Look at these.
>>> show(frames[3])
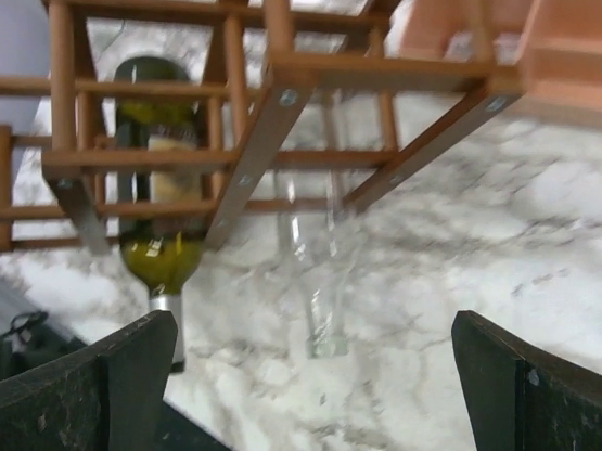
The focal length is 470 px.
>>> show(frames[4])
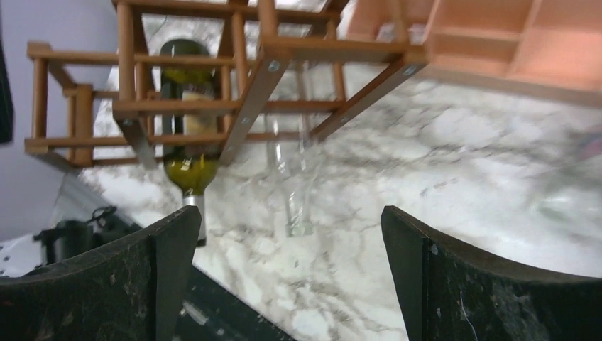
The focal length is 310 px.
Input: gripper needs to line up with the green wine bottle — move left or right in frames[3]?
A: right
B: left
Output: B
